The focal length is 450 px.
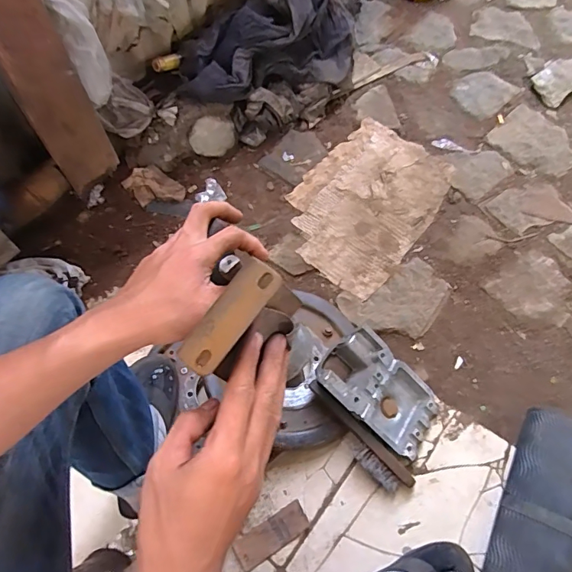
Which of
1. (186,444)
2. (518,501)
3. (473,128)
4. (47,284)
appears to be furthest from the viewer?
(473,128)

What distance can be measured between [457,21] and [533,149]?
52.0cm

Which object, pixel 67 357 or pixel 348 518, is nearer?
pixel 67 357

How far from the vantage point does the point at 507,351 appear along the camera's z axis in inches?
35.06

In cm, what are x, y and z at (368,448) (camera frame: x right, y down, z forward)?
(14.0, 27.5, 76.2)

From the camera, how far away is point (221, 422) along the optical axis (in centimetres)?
28.9

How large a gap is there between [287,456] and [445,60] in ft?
3.69

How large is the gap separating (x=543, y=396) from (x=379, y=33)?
1071mm

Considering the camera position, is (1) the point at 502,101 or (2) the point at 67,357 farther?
(1) the point at 502,101

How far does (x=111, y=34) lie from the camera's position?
854 mm

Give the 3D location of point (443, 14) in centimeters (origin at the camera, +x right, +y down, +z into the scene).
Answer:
(47.2, -81.7, 135.5)

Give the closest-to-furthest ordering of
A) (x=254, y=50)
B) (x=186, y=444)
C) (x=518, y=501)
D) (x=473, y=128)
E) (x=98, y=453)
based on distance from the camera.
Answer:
(x=186, y=444)
(x=98, y=453)
(x=518, y=501)
(x=254, y=50)
(x=473, y=128)

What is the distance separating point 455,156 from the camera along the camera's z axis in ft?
3.61

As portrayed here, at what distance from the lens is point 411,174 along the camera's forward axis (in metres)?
1.07

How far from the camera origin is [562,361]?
0.87m

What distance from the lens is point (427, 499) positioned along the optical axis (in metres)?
0.77

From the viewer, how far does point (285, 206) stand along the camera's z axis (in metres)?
1.04

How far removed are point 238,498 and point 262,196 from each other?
84.7 cm

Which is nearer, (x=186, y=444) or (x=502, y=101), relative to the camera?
(x=186, y=444)

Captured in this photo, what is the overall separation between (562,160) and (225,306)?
1103 mm

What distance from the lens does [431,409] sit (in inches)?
32.25

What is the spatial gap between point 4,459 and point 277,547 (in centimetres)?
52.5

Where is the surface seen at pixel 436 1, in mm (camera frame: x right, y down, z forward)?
(463, -876, 1390)
